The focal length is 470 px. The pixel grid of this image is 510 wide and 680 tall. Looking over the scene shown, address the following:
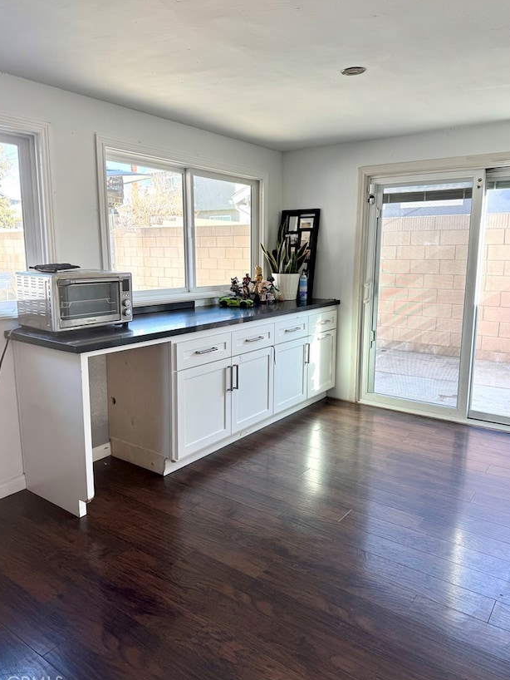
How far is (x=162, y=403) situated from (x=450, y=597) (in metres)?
1.78

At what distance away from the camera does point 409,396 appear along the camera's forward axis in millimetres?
4208

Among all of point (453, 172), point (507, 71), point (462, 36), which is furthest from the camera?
point (453, 172)

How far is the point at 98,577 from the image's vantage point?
6.60 feet

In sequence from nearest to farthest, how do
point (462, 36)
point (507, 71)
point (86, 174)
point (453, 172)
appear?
1. point (462, 36)
2. point (507, 71)
3. point (86, 174)
4. point (453, 172)

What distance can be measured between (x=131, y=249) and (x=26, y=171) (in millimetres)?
828

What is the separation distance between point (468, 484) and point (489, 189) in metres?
2.26

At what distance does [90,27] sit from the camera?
194 centimetres

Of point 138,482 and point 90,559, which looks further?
point 138,482

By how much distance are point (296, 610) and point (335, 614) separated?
15cm

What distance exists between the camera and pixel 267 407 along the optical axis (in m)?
3.65

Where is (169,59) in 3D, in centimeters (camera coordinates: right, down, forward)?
(-42, -135, 228)

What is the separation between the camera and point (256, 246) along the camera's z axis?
4481mm

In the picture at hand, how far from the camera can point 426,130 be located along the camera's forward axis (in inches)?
147

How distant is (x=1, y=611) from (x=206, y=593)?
78 centimetres

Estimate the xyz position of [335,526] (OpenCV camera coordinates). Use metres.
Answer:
(0.40, 0.94, 2.39)

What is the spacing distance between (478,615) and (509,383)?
2.38 m

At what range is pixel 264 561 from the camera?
6.96 ft

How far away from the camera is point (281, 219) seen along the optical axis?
4635 millimetres

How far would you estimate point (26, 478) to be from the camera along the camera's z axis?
2.74 metres

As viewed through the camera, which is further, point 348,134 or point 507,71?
point 348,134

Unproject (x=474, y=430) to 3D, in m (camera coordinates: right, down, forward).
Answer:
(1.74, 0.72, 3.76)

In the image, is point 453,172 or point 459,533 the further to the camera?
point 453,172
